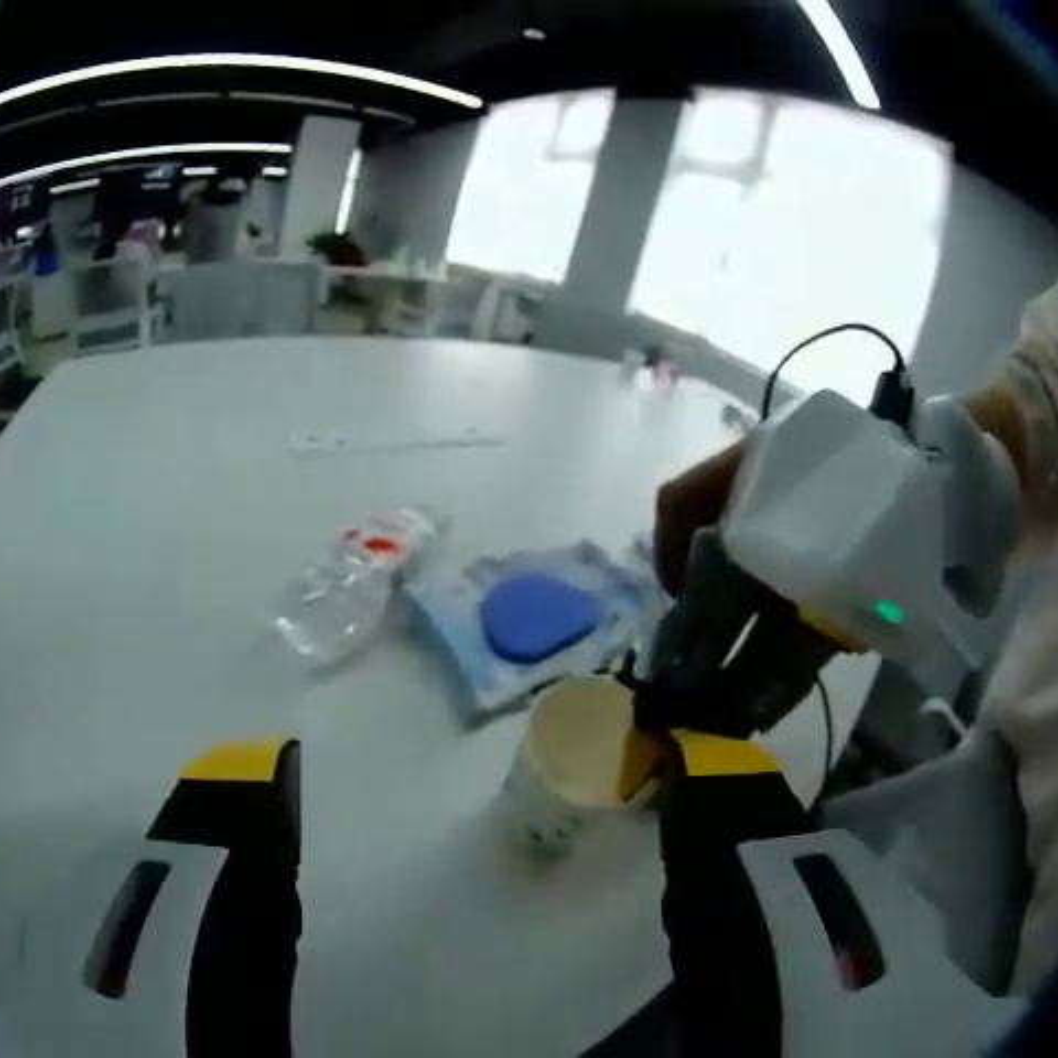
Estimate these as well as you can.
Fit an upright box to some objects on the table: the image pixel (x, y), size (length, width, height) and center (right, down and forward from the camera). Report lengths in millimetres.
1. clear plastic bottle: [338, 602]; [139, 52, 56]; [-108, 38, 310] mm

